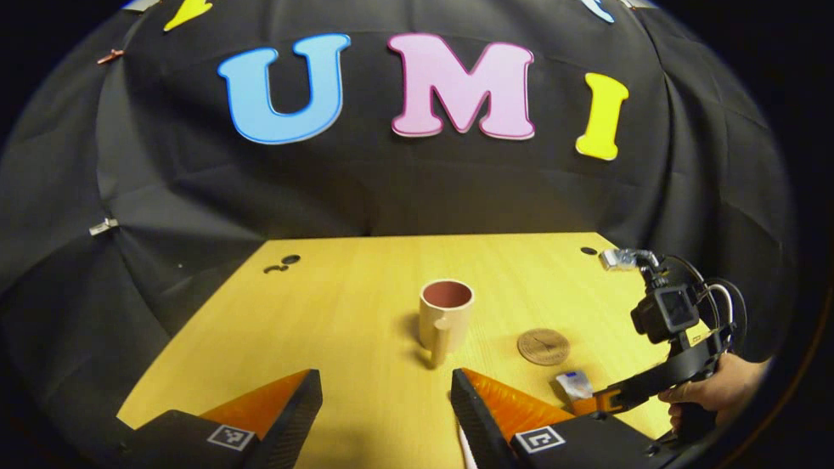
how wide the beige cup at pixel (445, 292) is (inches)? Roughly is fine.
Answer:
A grasp on the beige cup at pixel (445, 292) requires a jaw opening of about 3 inches.
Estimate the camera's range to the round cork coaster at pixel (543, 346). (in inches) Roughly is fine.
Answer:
The range from the camera to the round cork coaster at pixel (543, 346) is 14 inches.
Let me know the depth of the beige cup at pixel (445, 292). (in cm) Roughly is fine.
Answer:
The beige cup at pixel (445, 292) lies at roughly 41 centimetres from the camera.
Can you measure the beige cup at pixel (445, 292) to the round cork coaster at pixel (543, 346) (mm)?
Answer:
The beige cup at pixel (445, 292) and the round cork coaster at pixel (543, 346) sit about 198 millimetres from each other.
